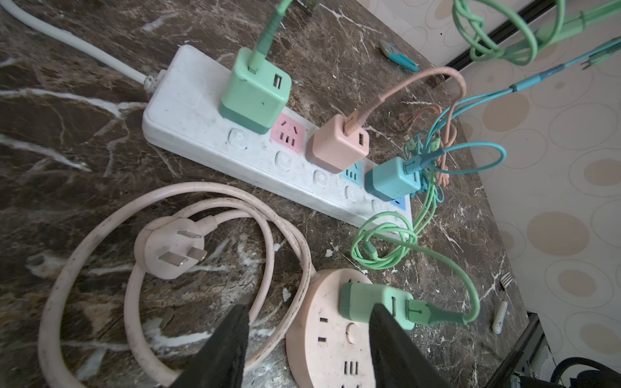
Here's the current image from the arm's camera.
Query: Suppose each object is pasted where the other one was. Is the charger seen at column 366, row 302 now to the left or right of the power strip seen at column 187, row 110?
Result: Left
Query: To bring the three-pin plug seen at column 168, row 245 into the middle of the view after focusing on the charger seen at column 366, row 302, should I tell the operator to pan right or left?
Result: Left
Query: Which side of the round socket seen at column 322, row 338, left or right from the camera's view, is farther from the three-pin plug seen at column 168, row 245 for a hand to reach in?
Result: Right
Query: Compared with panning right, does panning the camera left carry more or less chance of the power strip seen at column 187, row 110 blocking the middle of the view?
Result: More
